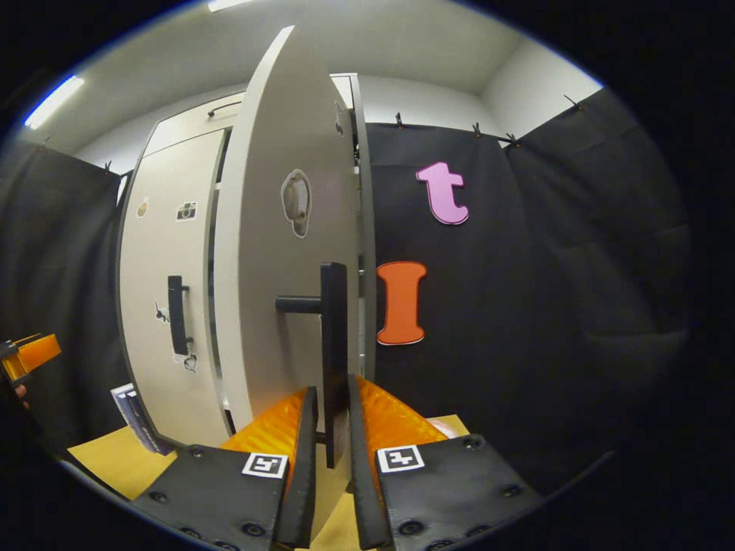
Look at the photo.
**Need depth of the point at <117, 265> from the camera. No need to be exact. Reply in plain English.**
Roughly 12 inches from the viewpoint.

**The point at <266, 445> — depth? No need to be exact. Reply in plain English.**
About 3 inches from the camera.

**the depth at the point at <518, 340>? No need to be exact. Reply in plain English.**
Somewhere near 29 inches.

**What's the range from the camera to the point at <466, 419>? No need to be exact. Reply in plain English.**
It's 30 inches away.

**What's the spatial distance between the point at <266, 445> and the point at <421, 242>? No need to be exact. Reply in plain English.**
Just about 30 inches.

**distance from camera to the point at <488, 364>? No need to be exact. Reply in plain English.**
Approximately 30 inches.

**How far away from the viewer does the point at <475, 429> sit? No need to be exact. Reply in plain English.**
29 inches from the camera.

